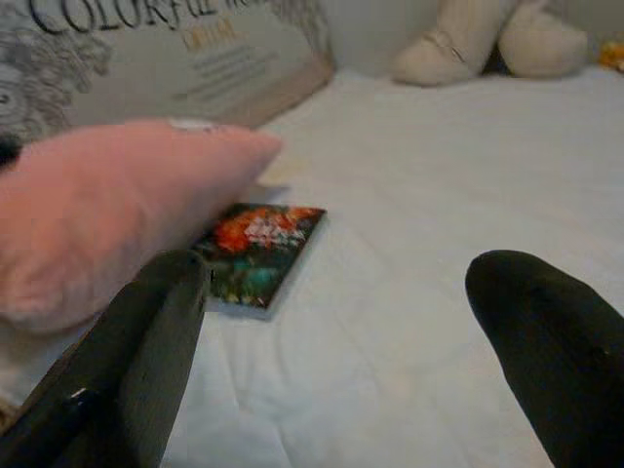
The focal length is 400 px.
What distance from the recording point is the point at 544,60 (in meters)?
0.980

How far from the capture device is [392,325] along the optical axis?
1.178ft

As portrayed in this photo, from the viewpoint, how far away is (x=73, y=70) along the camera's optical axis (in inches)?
23.18

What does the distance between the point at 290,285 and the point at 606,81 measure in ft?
3.093

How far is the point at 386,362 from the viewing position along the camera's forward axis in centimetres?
32.9

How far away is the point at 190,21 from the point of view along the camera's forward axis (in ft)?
2.613

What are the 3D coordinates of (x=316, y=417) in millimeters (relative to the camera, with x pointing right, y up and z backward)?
(4, -141, -305)

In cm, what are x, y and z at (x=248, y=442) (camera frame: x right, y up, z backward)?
(-4.8, -16.2, -30.8)

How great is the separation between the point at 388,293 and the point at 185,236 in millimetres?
233

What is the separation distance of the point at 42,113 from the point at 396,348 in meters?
0.551

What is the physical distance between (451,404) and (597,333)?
263 millimetres

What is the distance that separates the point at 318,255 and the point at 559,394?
38.5 centimetres

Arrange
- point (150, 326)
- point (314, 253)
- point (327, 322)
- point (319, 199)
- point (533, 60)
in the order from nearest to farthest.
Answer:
point (150, 326) < point (327, 322) < point (314, 253) < point (319, 199) < point (533, 60)

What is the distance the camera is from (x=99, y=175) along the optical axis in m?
0.403

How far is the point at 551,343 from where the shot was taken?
0.236ft

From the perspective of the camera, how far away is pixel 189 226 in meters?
0.457

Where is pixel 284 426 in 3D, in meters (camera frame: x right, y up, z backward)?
(-0.020, -0.149, -0.306)

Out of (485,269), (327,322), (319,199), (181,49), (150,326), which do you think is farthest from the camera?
(181,49)

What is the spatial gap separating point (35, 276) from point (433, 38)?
43.32 inches

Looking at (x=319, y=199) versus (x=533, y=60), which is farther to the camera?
(x=533, y=60)

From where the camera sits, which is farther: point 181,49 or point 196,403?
point 181,49

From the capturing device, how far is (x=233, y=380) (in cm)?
33.7

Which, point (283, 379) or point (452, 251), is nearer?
point (283, 379)
